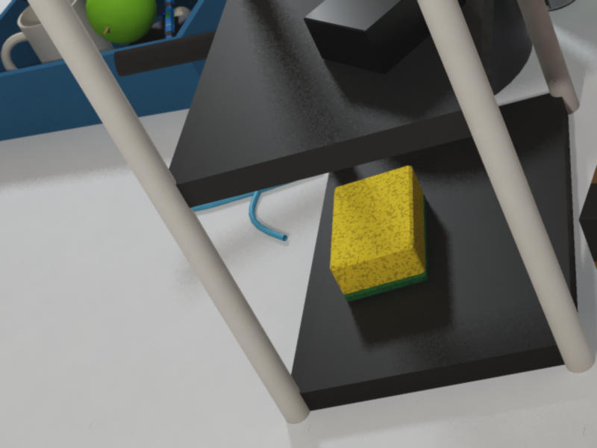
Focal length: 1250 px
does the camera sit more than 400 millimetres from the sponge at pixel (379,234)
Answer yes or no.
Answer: Yes
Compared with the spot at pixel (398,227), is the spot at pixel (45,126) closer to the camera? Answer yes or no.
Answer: No
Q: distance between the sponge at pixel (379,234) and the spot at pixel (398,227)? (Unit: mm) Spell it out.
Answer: Fourteen millimetres
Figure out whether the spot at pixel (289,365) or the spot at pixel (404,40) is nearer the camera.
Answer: The spot at pixel (404,40)
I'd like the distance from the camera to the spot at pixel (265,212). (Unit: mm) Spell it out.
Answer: One thousand nineteen millimetres
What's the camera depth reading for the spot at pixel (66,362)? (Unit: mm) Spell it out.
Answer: Nine hundred seventy-three millimetres
